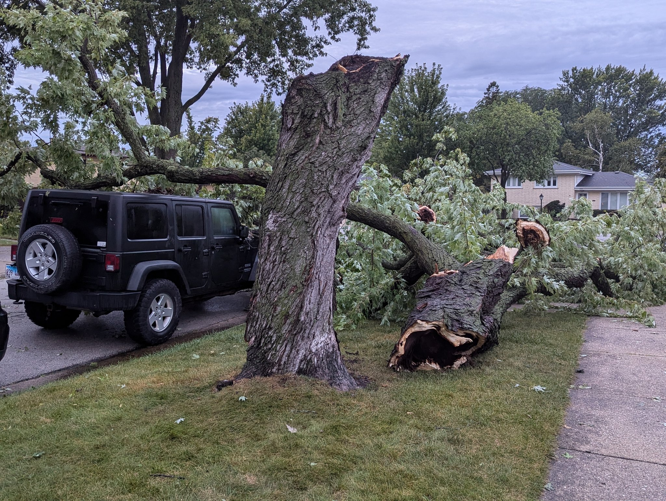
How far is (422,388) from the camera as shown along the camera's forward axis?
190 inches

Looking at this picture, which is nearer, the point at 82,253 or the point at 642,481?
the point at 642,481

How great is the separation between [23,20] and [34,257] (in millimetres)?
3329

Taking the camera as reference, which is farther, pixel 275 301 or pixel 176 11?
pixel 176 11

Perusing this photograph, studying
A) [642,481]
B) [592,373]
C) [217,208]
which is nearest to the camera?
[642,481]

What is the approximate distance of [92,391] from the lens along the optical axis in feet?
15.7

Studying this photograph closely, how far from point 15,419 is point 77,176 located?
4983 mm

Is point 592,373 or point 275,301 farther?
point 592,373

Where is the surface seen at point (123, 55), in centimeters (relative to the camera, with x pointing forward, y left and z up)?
(2139, 831, 774)

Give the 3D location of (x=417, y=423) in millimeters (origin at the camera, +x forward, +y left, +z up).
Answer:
(4027, -631, -1290)

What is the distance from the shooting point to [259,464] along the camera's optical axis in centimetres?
335

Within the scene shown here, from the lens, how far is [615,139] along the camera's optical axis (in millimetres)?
72250

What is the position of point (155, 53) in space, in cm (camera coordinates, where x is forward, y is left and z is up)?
(2252, 738, 822)

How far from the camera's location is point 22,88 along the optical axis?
763cm

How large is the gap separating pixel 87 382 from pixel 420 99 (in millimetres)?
33762

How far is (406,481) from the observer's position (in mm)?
3191

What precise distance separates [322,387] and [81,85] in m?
5.99

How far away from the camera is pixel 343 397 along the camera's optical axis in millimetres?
4395

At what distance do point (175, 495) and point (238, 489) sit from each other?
348 millimetres

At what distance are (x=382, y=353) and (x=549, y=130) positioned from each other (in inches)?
1579

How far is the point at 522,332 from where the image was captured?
7262 millimetres

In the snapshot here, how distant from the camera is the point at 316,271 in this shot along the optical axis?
14.9 ft

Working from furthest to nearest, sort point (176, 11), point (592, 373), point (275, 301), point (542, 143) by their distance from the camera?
point (542, 143), point (176, 11), point (592, 373), point (275, 301)
